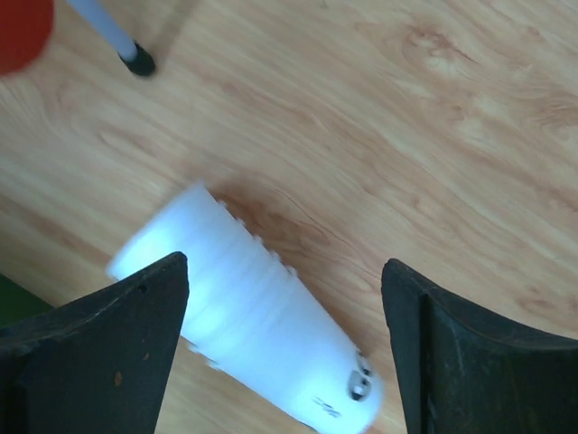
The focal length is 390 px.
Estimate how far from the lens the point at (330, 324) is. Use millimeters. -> Roughly 276 millimeters.
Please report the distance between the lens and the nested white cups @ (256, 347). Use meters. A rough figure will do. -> Estimated at 0.25 meters.
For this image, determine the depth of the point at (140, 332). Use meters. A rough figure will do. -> The camera is 0.11 meters from the point at (140, 332).
